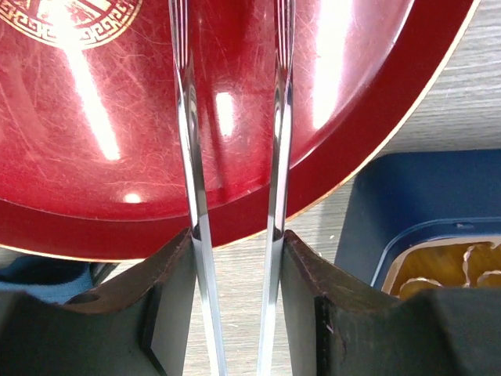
If you kept only the pixel columns with index below width / 2, would the part of the red tray @ (50, 164) still be visible?
A) no B) yes
B)

Would tapping the navy cloth @ (52, 278) from the left move it closer to the middle of the image?
A) no B) yes
B)

